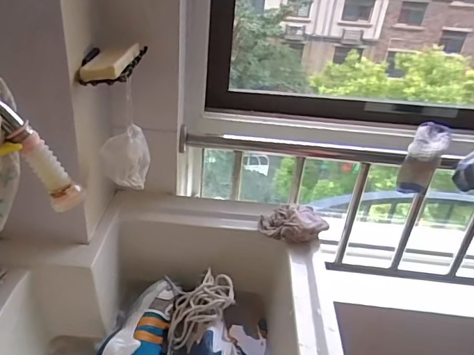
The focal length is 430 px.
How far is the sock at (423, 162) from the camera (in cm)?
96.1
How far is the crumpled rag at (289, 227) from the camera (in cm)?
85.8
